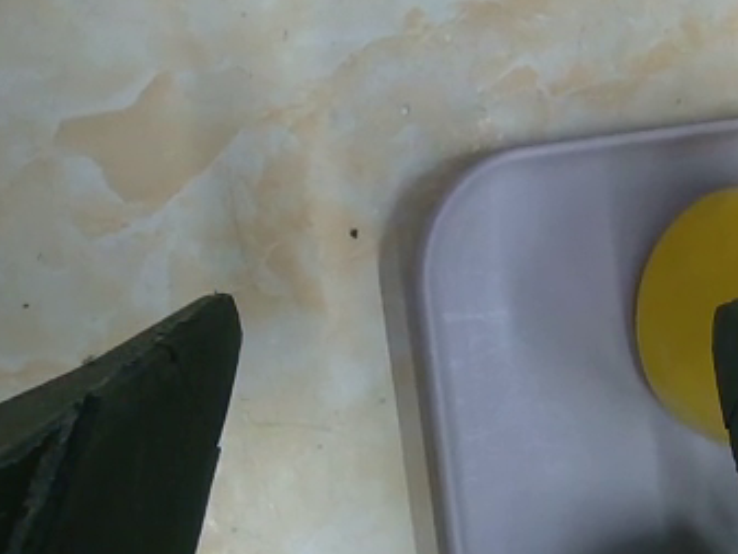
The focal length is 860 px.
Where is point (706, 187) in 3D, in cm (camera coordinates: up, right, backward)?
(2.9, 10.8, -26.2)

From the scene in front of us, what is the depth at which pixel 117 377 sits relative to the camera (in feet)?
0.366

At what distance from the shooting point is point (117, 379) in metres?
0.111

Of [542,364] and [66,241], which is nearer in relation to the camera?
[66,241]

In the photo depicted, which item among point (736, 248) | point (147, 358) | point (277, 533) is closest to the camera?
point (147, 358)

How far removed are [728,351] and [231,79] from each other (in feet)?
0.475

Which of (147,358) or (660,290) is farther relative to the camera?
(660,290)

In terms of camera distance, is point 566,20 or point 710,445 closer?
point 566,20

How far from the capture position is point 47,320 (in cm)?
22.0

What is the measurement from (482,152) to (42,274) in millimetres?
120

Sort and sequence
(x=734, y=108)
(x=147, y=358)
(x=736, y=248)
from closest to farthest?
(x=147, y=358) → (x=736, y=248) → (x=734, y=108)

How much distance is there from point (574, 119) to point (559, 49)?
2.2cm

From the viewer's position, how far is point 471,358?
247 millimetres

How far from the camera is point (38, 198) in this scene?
217mm

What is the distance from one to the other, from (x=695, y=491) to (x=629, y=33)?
14.8 cm

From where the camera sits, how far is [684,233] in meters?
0.249

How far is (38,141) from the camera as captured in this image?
0.215 meters

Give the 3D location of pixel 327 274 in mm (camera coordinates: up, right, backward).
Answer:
(1, -11, -237)

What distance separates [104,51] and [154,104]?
1.7 centimetres

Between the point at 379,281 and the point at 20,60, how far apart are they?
0.347ft

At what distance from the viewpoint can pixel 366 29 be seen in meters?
0.232

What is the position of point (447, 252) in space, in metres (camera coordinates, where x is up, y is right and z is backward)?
(0.007, 0.023, -0.241)

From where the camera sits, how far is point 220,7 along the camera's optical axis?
8.75 inches
